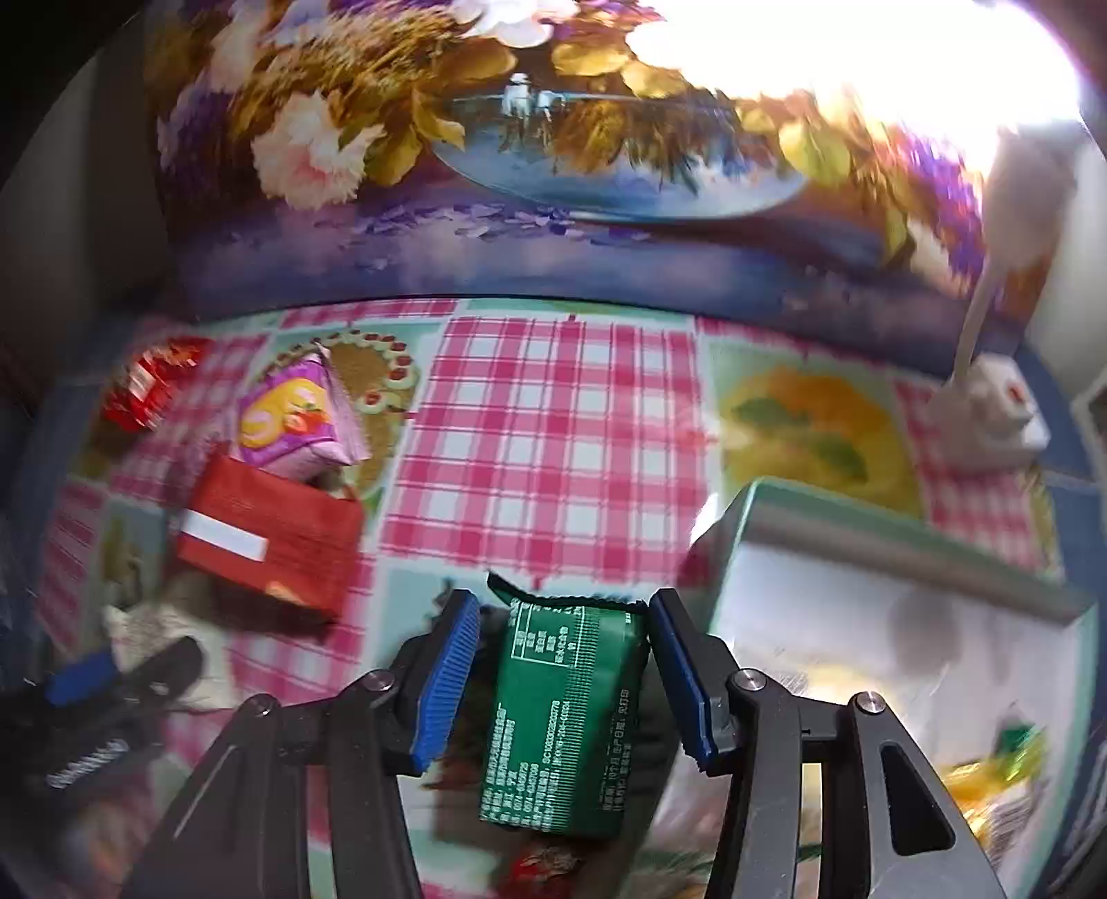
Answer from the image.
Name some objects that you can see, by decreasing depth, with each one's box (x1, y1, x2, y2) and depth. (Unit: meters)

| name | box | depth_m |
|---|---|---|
| floral painting | [710, 341, 923, 519] | 0.172 |
| pink snack packet | [237, 346, 370, 481] | 0.140 |
| red box | [176, 453, 363, 618] | 0.120 |

